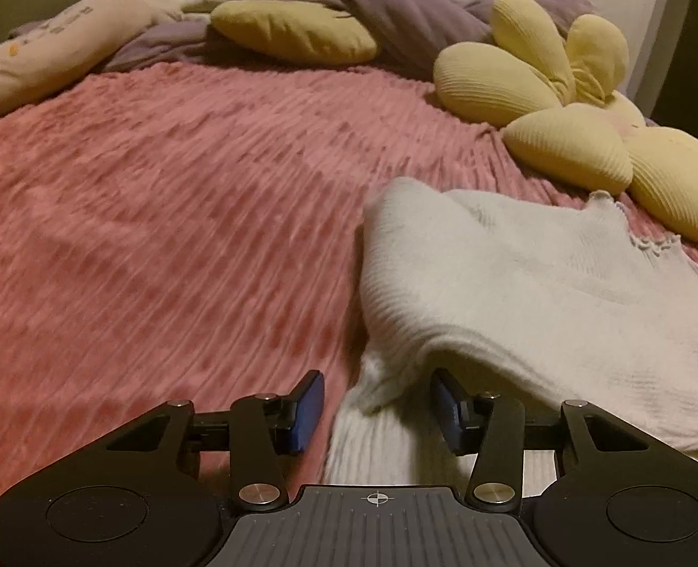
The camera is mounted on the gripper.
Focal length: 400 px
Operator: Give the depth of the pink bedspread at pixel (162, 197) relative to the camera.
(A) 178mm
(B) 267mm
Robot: (B) 267mm
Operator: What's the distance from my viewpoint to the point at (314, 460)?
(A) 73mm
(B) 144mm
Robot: (B) 144mm
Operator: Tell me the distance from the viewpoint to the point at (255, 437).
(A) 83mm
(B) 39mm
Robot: (A) 83mm
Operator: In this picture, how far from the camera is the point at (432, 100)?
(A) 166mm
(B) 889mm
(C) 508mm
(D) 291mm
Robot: (C) 508mm
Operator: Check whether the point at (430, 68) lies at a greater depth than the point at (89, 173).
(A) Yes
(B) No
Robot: (A) Yes
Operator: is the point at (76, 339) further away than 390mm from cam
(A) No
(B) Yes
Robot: (A) No
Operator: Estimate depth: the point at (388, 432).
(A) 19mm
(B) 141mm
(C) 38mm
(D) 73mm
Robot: (B) 141mm
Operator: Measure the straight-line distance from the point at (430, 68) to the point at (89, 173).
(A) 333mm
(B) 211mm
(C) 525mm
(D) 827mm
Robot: (C) 525mm
